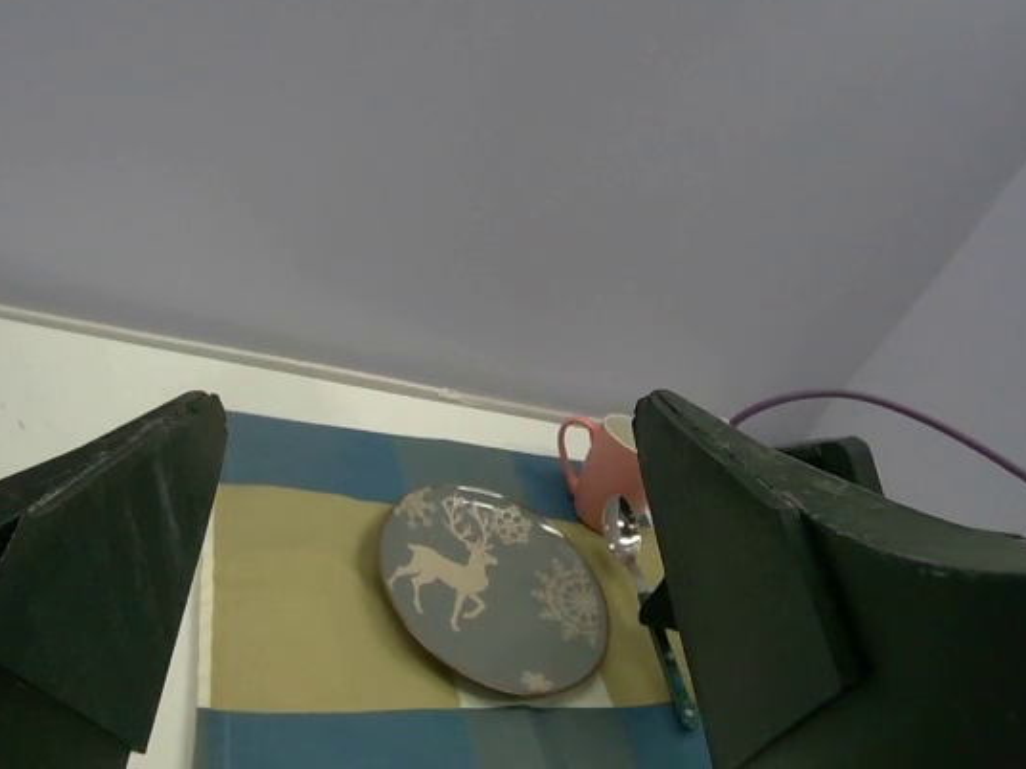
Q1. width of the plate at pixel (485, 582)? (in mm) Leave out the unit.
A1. 210

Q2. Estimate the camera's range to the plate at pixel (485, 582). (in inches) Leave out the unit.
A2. 25

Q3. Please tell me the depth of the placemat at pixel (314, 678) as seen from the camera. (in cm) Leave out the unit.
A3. 51

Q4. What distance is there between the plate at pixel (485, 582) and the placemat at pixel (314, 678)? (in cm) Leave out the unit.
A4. 18

